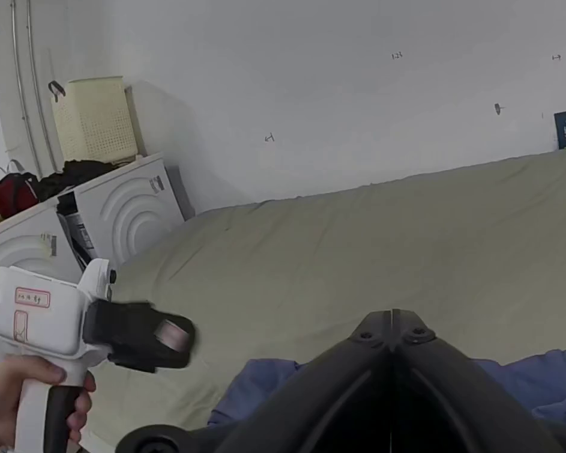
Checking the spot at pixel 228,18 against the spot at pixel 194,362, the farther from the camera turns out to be the spot at pixel 228,18.
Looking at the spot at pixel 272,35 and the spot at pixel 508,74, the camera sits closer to the spot at pixel 508,74.
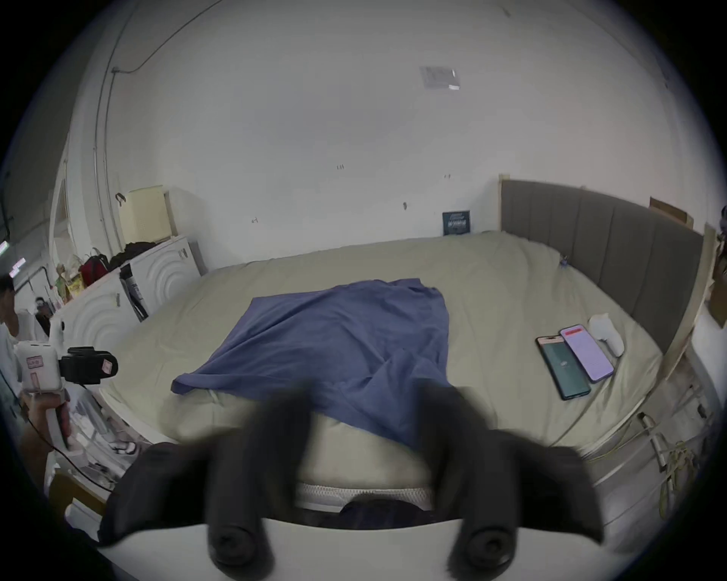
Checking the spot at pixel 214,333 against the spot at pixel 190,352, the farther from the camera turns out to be the spot at pixel 214,333.
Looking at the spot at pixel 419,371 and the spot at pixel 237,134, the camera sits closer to the spot at pixel 419,371.
